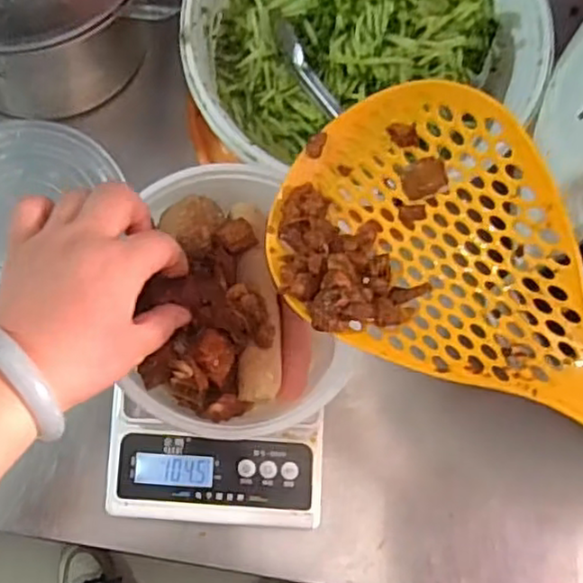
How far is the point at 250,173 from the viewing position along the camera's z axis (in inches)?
17.53

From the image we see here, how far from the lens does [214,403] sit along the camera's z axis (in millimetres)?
391

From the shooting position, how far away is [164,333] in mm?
371

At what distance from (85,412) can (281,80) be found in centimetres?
27.2

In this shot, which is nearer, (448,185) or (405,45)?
(448,185)

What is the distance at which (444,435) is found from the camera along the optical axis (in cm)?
51.7

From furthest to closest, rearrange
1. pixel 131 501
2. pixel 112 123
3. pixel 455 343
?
pixel 112 123 → pixel 131 501 → pixel 455 343

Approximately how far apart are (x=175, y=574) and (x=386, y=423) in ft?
2.932

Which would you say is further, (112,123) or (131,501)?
(112,123)

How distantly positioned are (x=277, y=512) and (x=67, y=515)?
0.502ft

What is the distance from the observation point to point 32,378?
11.72 inches

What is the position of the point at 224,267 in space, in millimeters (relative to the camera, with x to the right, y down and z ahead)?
(-42, -13, 412)

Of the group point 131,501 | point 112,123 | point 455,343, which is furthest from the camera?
point 112,123

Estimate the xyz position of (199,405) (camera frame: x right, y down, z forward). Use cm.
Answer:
(-5.4, 6.6, 38.6)

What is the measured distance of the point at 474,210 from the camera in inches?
14.41

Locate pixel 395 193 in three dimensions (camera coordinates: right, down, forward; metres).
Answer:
(0.051, -0.050, 0.380)

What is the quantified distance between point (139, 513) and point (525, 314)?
0.926 feet

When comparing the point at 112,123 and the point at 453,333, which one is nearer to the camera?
the point at 453,333

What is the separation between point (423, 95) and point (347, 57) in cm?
15.0

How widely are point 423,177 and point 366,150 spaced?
0.106ft

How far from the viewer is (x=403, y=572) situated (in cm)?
49.2

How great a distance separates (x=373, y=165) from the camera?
1.246 feet

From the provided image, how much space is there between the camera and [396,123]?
0.368 meters
